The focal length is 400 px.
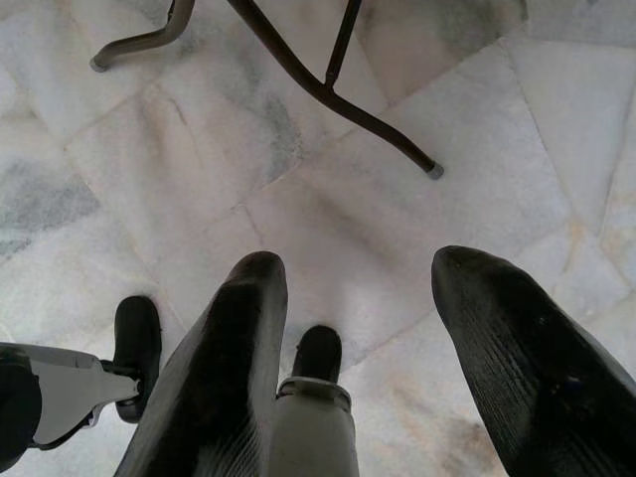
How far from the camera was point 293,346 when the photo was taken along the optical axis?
649 millimetres

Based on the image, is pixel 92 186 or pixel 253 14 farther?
pixel 92 186

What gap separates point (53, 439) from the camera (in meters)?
0.380

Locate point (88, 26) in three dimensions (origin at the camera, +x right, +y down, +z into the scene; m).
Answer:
(-0.417, -0.381, 0.731)

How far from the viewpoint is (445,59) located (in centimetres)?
69.4

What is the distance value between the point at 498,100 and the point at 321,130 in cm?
30.6

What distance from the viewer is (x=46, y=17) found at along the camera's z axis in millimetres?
739

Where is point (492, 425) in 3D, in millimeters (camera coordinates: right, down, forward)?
(33, 36, 75)

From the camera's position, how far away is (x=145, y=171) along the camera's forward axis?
68.8cm

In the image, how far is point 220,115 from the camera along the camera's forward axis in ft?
2.283

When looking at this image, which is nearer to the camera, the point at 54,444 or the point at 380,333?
the point at 54,444

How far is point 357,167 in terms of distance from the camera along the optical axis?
0.677 meters

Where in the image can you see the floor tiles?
[329,200]

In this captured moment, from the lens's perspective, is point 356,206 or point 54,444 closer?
point 54,444

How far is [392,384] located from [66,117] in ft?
2.362

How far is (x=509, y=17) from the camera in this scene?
2.295 feet

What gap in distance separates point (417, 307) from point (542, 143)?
0.347 meters

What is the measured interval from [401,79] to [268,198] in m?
0.309
